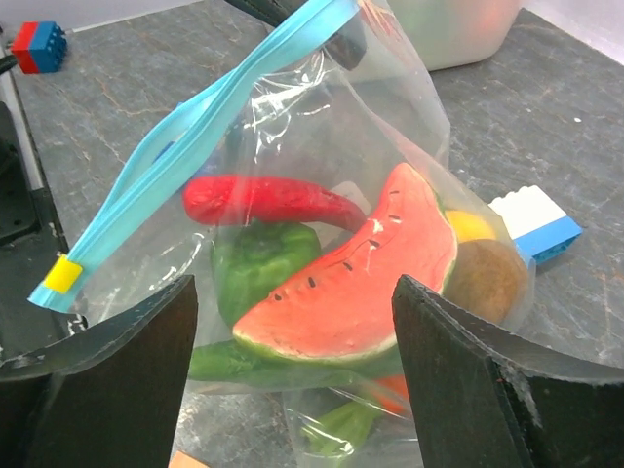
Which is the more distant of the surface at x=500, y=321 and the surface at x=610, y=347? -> The surface at x=610, y=347 lies farther out.
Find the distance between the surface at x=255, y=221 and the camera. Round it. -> Depth: 24 centimetres.
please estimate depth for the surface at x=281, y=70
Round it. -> Roughly 17 centimetres.
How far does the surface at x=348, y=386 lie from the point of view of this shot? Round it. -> Depth: 21 centimetres.
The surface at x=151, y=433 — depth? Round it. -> Around 10 centimetres.
